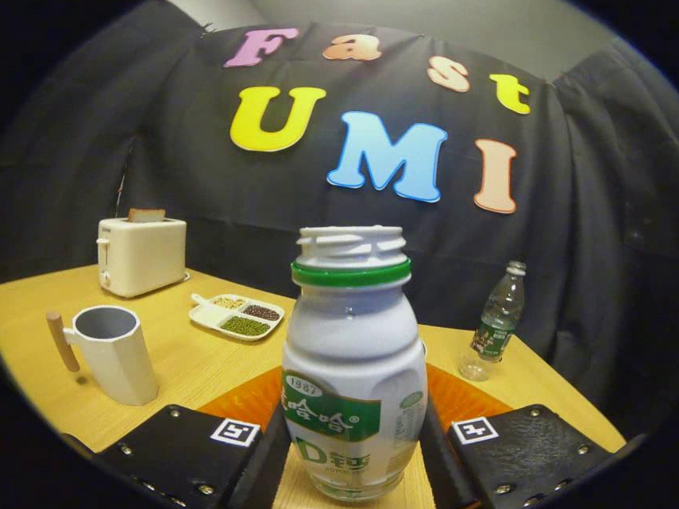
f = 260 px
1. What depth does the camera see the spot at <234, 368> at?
289 millimeters.
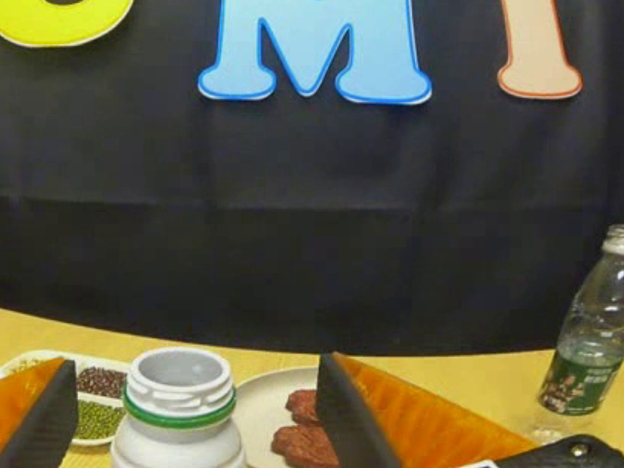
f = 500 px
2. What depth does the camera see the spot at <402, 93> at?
672 millimeters.
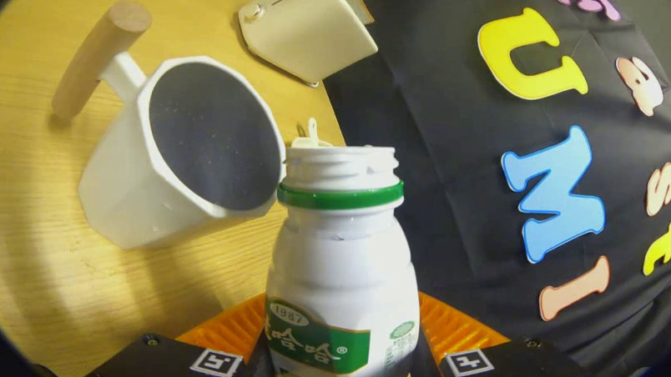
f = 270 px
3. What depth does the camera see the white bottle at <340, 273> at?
73 millimeters.
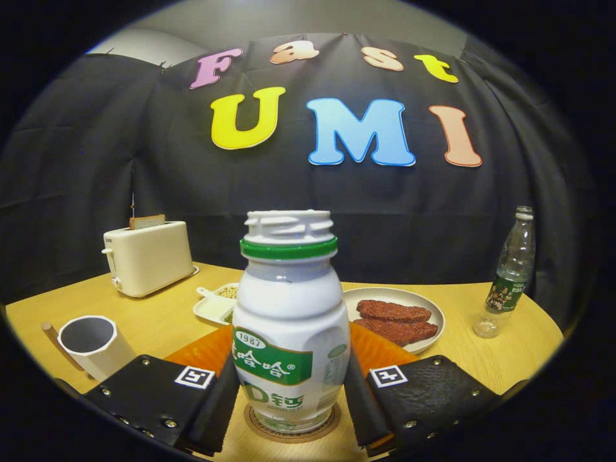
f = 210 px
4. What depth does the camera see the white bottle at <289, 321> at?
72 millimeters.
